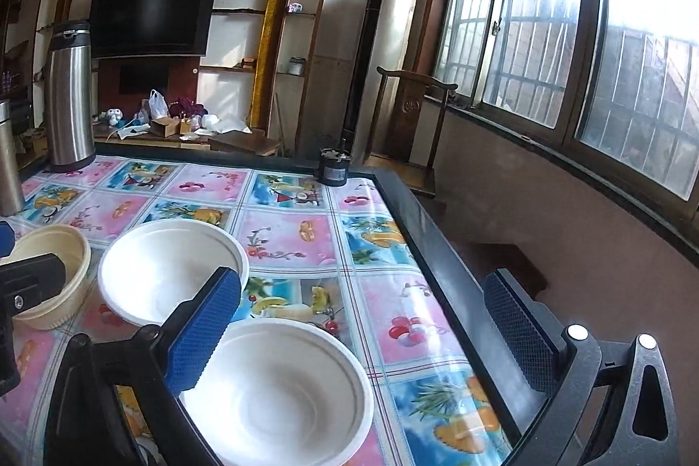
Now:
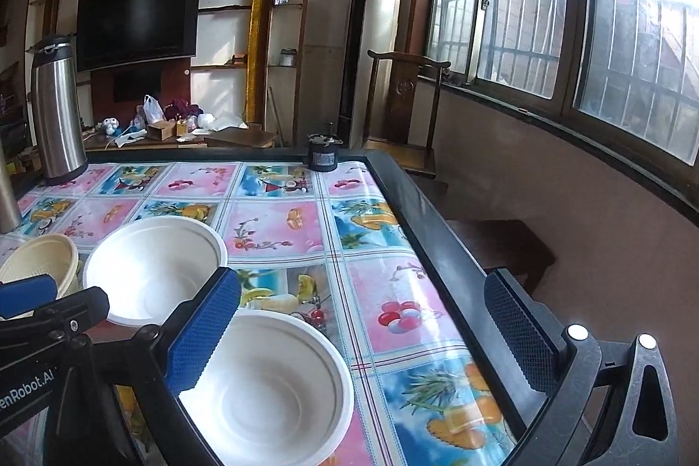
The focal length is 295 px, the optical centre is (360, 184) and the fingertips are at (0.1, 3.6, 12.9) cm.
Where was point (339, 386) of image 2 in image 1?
[360, 393]
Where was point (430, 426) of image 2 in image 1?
[436, 432]
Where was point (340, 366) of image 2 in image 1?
[361, 374]
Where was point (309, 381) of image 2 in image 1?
[327, 388]
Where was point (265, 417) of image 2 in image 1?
[282, 422]
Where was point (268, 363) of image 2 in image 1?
[286, 370]
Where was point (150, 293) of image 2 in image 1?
[163, 295]
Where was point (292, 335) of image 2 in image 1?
[312, 343]
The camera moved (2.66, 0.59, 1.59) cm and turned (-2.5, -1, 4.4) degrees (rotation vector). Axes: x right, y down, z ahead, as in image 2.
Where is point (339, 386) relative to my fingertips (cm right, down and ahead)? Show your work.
Same point in image 1: (360, 393)
Lens distortion: too large to triangulate
Depth ≈ 15.6 cm
Right of the camera ≈ -1.4 cm
Down from the camera ≈ 12.8 cm
Offset = (right, down, depth) - fingertips = (-1.4, 12.8, 15.6) - (0.1, 3.6, 12.9) = (-1.5, 9.2, 2.7) cm
Would the fingertips close on that exact spot? no
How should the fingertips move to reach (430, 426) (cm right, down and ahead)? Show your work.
Same point in image 1: (436, 432)
Lens distortion: too large to triangulate
Depth ≈ 15.5 cm
Right of the camera ≈ 5.0 cm
Down from the camera ≈ 17.5 cm
Offset = (right, down, depth) - fingertips = (5.0, 17.5, 15.5) - (0.1, 3.6, 12.9) = (4.9, 13.9, 2.6) cm
Would the fingertips close on that exact spot? no
